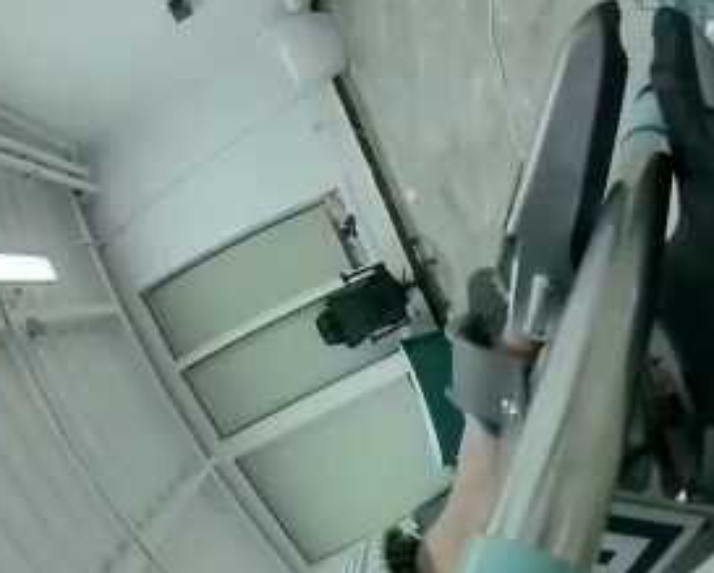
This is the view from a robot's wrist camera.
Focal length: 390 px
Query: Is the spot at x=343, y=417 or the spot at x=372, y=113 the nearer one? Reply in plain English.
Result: The nearer one is the spot at x=372, y=113.
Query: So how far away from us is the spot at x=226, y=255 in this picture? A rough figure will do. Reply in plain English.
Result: It's roughly 13 ft from the lens.
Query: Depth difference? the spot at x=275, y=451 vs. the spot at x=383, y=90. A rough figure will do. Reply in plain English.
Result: The gap is 4 ft.
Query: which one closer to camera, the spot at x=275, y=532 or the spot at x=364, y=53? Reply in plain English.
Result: The spot at x=364, y=53 is closest.
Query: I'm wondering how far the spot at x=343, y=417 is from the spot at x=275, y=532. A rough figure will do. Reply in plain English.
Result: It's about 5 ft.
